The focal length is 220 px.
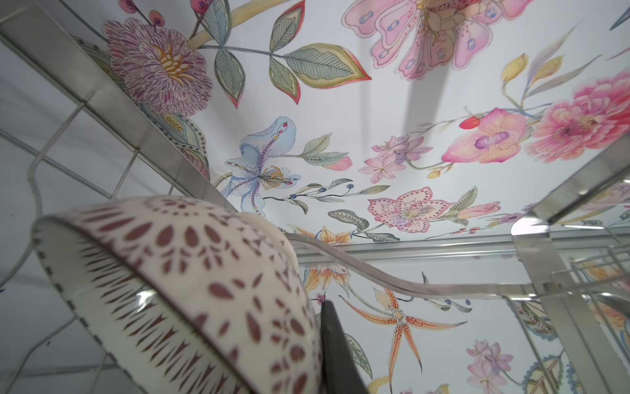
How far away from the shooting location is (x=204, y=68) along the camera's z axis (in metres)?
0.210

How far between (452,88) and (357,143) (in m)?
0.115

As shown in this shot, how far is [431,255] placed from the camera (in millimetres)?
512

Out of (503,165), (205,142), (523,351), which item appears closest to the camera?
(205,142)

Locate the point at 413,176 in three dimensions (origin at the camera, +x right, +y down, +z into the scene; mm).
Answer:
(168, -15, 344)

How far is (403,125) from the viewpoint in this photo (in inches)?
10.54

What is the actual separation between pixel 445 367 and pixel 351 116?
48.7 centimetres

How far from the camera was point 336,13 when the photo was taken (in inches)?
7.00

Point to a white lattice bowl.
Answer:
[204,279]

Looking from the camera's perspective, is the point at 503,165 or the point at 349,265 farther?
the point at 503,165

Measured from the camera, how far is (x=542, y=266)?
0.187m

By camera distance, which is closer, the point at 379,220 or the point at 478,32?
the point at 478,32

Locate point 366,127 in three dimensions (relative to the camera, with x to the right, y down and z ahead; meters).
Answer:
(0.073, -0.068, 0.272)

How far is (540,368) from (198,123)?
0.679 metres

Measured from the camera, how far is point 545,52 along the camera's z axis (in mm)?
198

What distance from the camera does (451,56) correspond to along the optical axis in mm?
203

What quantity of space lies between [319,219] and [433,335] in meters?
0.324

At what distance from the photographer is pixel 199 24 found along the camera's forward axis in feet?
0.594
